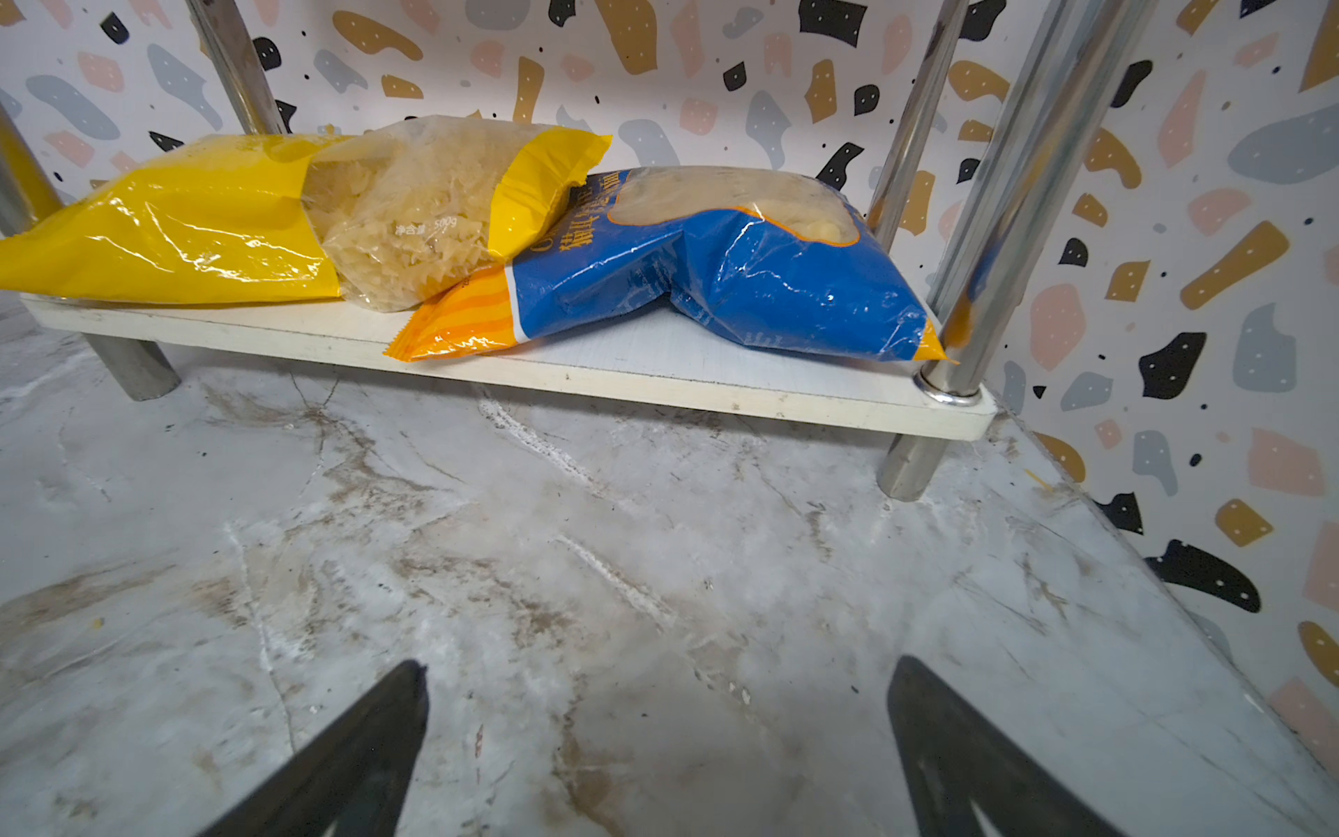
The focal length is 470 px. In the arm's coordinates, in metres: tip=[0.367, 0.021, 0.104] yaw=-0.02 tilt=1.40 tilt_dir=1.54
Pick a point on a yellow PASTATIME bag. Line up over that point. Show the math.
Yellow PASTATIME bag: at (197, 231)
Spot straight below the gripper: (635, 833)
Offset right in the picture: about -0.222 m
Offset up in the picture: about 0.190 m
Picture right, in the arm's axes = (cos(yaw), sin(yaw)) = (cos(-0.02), sin(-0.02)) = (1.000, -0.020)
Picture up, in the arm's axes = (-sin(yaw), cos(yaw)) = (0.020, 1.000)
Move = offset right * picture right + offset up * picture up = -0.222 * (1.000, -0.020) + 0.190 * (0.020, 1.000) = (-0.218, 0.194) m
New position = tip + move = (0.367, 0.021) + (-0.218, 0.194) = (0.149, 0.215) m
Length of the move = sqrt((-0.218)^2 + 0.194^2) = 0.292 m
Already lined up (within 0.02 m)? 0.292 >= 0.02, so no
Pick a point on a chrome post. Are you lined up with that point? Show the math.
Chrome post: at (1090, 30)
Spot straight below the gripper: (635, 833)
Offset right in the picture: about 0.132 m
Offset up in the picture: about 0.142 m
Picture right, in the arm's axes = (cos(yaw), sin(yaw)) = (cos(-0.02), sin(-0.02)) = (1.000, -0.020)
Picture up, in the arm's axes = (-sin(yaw), cos(yaw)) = (0.020, 1.000)
Move = offset right * picture right + offset up * picture up = 0.132 * (1.000, -0.020) + 0.142 * (0.020, 1.000) = (0.135, 0.139) m
New position = tip + move = (0.367, 0.021) + (0.135, 0.139) = (0.502, 0.160) m
Length of the move = sqrt(0.135^2 + 0.139^2) = 0.194 m
Lined up (within 0.02 m)? 0.194 >= 0.02, so no
